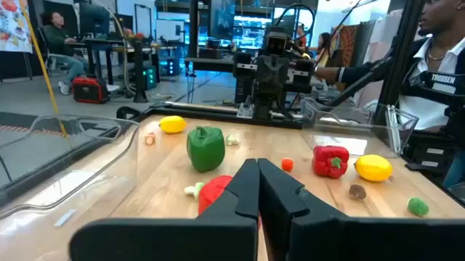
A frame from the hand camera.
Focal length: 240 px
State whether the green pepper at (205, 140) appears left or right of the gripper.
left
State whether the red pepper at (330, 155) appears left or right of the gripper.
right
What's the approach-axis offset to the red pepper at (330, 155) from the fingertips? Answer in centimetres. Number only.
32.9
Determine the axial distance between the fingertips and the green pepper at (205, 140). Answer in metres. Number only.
0.311
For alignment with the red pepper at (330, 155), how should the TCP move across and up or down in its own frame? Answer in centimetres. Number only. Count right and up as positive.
[18.0, -14.7]
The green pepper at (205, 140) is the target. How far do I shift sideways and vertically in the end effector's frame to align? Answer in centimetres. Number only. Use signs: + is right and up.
[-6.4, -10.7]
